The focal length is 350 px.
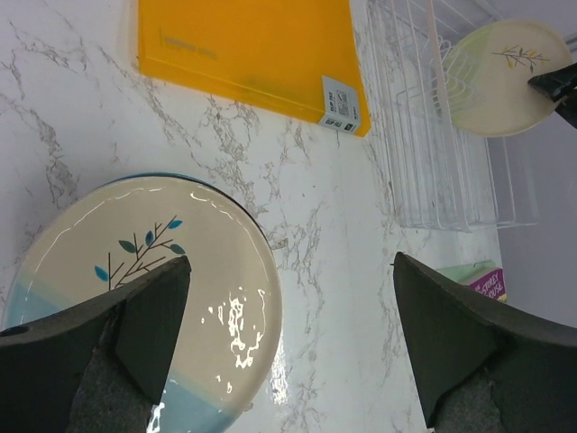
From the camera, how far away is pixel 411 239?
0.57m

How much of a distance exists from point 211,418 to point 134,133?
0.25 meters

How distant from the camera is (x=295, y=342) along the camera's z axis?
0.39m

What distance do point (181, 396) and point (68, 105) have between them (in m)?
0.25

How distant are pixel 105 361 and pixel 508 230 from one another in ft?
3.13

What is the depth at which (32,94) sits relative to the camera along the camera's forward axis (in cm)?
26.7

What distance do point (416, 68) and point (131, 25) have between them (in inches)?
20.45

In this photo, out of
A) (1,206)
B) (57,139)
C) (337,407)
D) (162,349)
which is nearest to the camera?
(162,349)

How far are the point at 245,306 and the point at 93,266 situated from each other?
13.0 centimetres

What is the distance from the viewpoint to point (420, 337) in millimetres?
115

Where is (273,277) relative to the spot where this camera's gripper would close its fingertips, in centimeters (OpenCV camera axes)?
(-1.8, 3.9, 19.4)

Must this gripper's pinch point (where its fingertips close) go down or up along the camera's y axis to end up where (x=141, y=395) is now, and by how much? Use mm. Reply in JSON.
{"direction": "down", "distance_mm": 33}

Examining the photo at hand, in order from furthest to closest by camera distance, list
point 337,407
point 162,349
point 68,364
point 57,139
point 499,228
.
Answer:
point 499,228 → point 337,407 → point 57,139 → point 162,349 → point 68,364

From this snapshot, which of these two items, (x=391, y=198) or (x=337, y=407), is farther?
(x=391, y=198)

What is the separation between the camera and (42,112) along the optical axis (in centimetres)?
27.0

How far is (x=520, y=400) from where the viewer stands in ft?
0.21

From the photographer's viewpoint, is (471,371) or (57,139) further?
(57,139)

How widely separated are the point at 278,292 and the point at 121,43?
271mm

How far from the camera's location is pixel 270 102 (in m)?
0.40

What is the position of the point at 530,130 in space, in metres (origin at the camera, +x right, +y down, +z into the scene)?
(0.552, -0.204, 0.814)

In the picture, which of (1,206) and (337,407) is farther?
(337,407)

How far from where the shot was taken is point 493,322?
7.7 centimetres

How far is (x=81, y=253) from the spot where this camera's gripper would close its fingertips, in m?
0.17

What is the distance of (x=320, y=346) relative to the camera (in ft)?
1.37

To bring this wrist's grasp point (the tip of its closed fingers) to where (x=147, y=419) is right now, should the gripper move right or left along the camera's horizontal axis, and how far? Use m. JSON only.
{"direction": "left", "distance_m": 0.043}

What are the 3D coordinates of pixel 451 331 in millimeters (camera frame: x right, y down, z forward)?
(41, 30, 92)

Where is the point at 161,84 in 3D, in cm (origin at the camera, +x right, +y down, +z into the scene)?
(-12.6, -12.7, 33.5)
